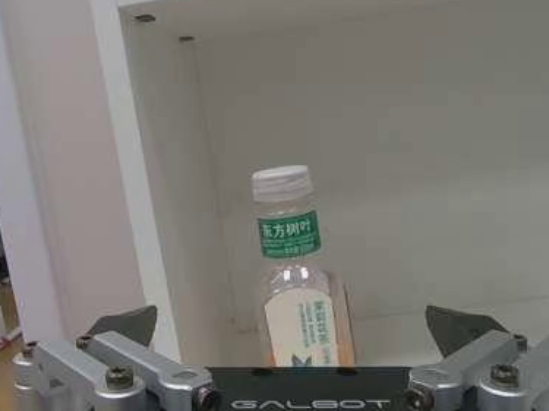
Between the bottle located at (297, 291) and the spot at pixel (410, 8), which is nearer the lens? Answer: bottle located at (297, 291)
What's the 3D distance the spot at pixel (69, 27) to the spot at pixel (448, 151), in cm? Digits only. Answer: 43.7
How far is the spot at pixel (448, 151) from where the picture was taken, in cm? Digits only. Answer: 61.8
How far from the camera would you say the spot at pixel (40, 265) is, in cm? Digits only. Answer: 66.9
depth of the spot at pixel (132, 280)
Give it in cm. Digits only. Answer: 67.5
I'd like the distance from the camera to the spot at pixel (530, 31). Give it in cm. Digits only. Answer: 59.0
